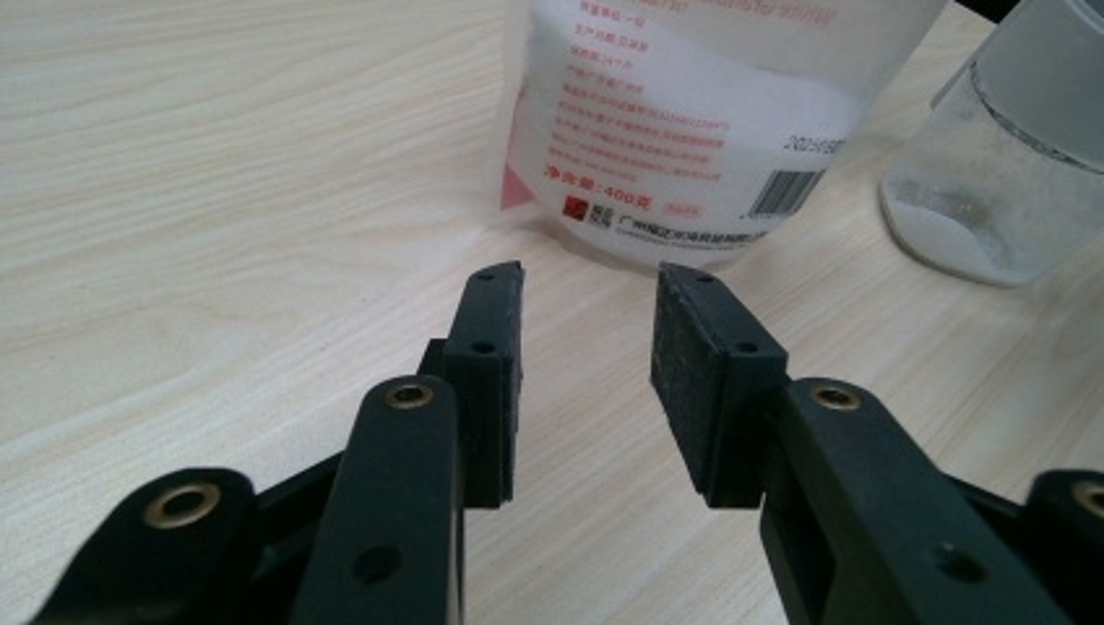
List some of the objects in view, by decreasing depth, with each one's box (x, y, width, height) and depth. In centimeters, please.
1. clear glass jar: [880, 0, 224, 286]; 24.4 cm
2. white plastic pouch: [500, 0, 445, 266]; 17.3 cm

